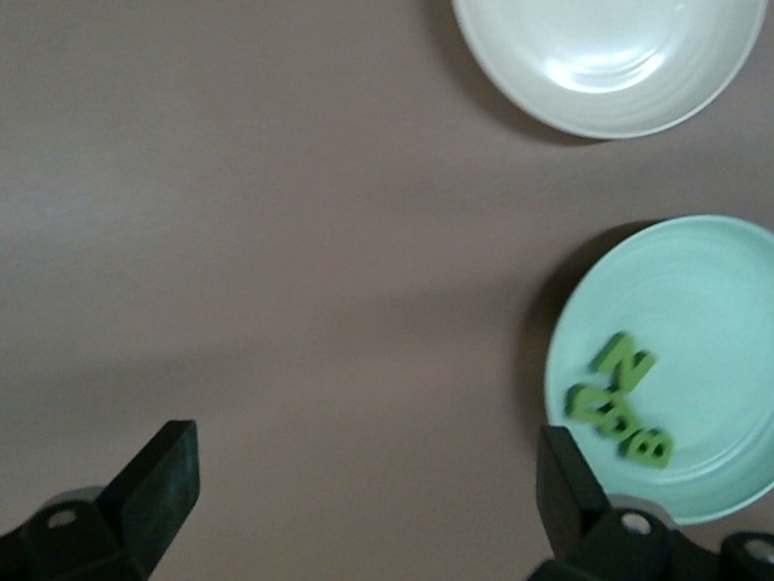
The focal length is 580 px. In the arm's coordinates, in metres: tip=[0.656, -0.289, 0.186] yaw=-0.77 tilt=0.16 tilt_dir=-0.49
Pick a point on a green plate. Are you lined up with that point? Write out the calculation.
Green plate: at (710, 294)
Going straight down, the gripper lands at: (342, 323)
Gap right in the picture ≈ 0.244 m
Gap up in the picture ≈ 0.008 m
Picture right, in the arm's axes = (cos(yaw), sin(yaw)) = (cos(-0.77), sin(-0.77)) = (0.718, -0.696)
Picture up, in the arm's axes = (-sin(yaw), cos(yaw)) = (0.696, 0.718)
Move = gap right * picture right + gap up * picture up = 0.244 * (0.718, -0.696) + 0.008 * (0.696, 0.718) = (0.181, -0.164) m
Goal = tip + move = (0.656, -0.289) + (0.181, -0.164) = (0.837, -0.453) m
Distance to move = sqrt(0.181^2 + (-0.164)^2) = 0.244 m
Lined up (within 0.02 m)? 0.244 >= 0.02, so no
